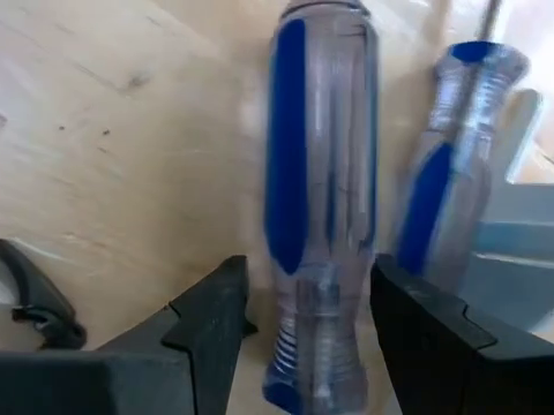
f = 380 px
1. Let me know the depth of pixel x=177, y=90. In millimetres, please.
The camera is 100 mm from pixel x=177, y=90.
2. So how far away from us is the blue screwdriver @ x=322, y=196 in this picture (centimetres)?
9 cm or so.
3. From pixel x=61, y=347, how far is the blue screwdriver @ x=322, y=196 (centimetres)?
About 8 cm.
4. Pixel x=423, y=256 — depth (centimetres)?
Roughly 11 cm.
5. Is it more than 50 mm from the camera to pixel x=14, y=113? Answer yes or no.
yes
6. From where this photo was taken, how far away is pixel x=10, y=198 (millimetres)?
The camera is 89 mm from pixel x=10, y=198.
